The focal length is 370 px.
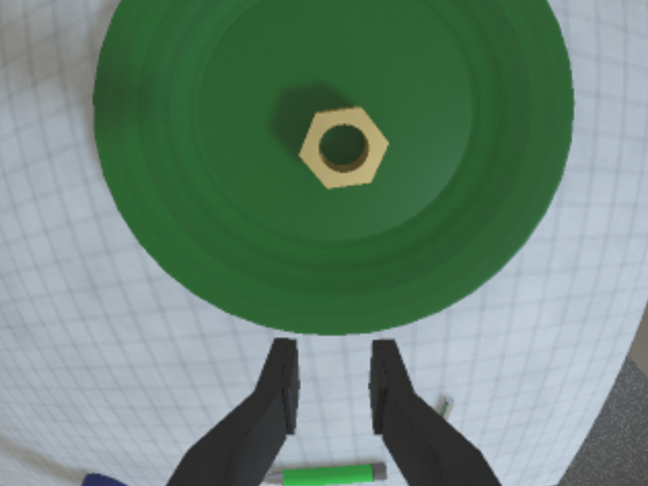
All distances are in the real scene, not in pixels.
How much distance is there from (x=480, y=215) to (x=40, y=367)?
39.6cm

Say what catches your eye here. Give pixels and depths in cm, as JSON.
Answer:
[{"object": "plate", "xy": [307, 44], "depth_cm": 17.8}, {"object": "nut", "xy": [356, 171], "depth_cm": 18.5}, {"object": "marker", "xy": [328, 476], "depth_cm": 30.8}]

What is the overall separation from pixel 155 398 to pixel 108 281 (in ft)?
0.389

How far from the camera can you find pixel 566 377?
0.913ft

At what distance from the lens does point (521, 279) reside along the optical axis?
0.237m

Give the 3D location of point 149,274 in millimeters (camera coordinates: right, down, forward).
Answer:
(-120, 19, 236)

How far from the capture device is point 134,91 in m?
0.174

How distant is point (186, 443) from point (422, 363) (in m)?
0.241

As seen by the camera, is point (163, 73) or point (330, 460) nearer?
point (163, 73)

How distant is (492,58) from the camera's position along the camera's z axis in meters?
0.173

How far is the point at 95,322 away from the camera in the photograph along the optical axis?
25.2 centimetres

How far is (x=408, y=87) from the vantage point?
187 mm

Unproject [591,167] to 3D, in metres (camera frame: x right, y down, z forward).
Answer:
(0.176, -0.058, 0.203)

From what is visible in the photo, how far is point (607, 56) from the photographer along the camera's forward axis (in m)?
0.172

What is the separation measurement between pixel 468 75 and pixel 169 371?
0.968 feet

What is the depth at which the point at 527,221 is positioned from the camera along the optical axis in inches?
7.69
